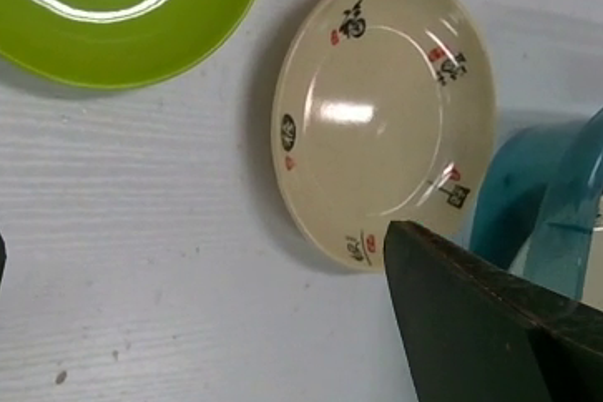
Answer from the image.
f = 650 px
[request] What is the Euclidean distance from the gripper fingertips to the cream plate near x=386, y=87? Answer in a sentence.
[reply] Measured at the fingertips, my distance to the cream plate near x=386, y=87 is 21.9 cm.
